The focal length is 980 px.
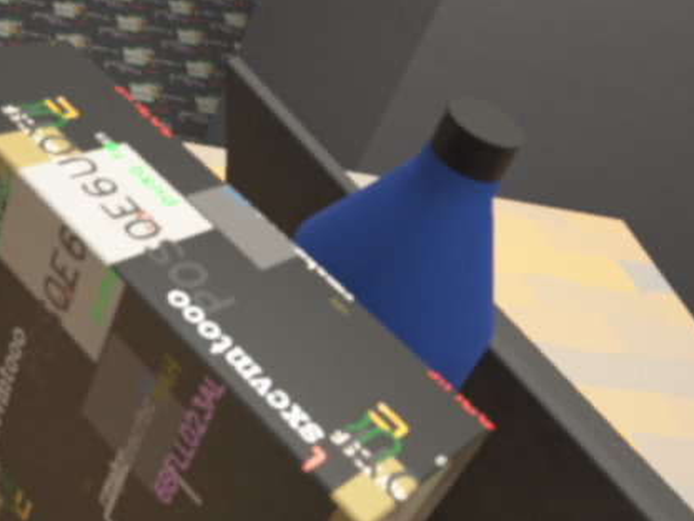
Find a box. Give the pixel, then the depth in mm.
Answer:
(112,385), 254 mm

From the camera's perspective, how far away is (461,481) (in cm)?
52.2

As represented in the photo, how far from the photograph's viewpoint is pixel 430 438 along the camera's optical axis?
0.790 ft

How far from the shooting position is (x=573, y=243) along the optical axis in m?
0.982

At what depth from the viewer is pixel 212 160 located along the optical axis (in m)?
0.839

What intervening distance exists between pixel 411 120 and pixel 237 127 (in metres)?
0.772

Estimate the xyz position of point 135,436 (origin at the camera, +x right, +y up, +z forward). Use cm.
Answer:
(-5.5, -4.6, 25.4)

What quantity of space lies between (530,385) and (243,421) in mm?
231

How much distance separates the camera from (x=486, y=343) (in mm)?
385

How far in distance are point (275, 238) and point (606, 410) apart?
1.894ft

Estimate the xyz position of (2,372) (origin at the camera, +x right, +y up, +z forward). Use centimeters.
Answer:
(-10.1, -3.3, 28.6)

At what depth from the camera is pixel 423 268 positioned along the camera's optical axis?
35.5cm

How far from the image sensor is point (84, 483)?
0.901ft

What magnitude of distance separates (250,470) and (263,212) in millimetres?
375

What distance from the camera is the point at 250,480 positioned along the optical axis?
0.756ft
